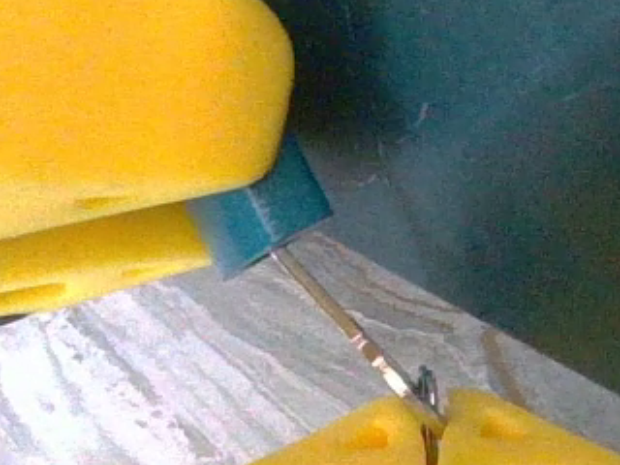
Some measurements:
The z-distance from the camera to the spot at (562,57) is 0.06 m.
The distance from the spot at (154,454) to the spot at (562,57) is 0.14 m.
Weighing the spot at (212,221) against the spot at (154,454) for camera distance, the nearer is the spot at (212,221).
